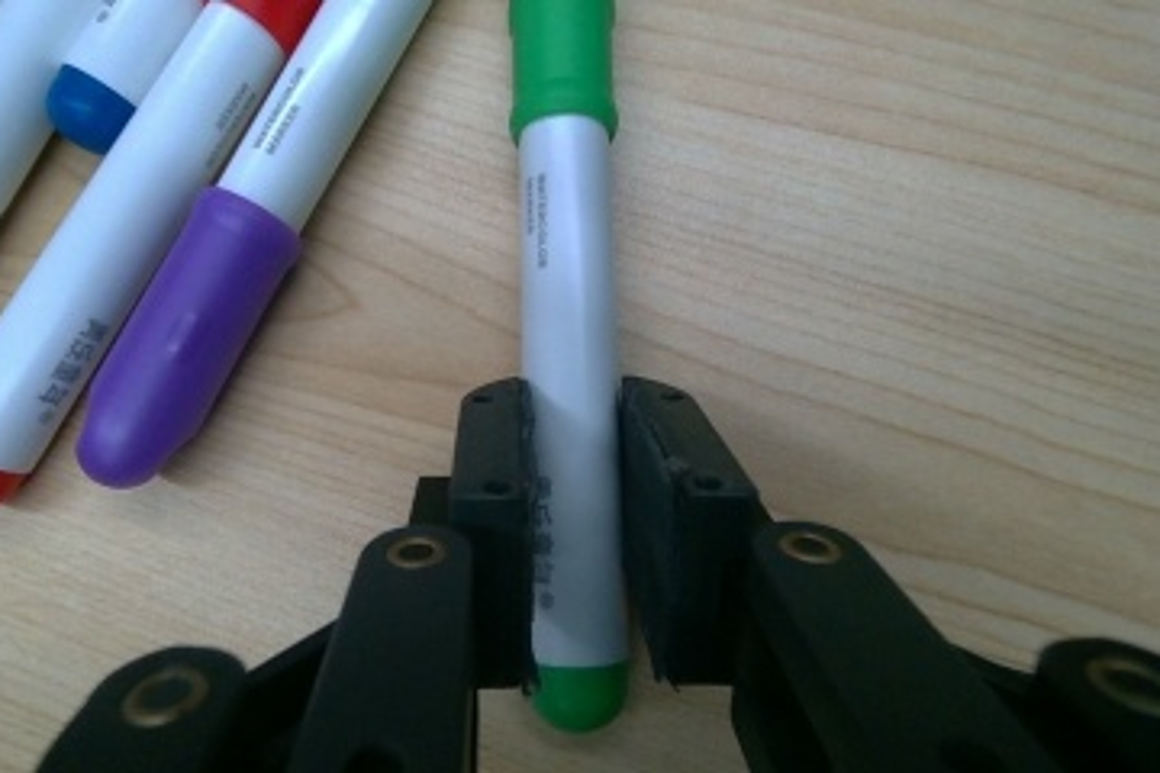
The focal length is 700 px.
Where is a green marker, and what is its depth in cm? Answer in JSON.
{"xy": [565, 98], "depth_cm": 9.2}
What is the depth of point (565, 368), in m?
0.089
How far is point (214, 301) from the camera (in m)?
0.106
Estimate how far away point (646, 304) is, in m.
0.118
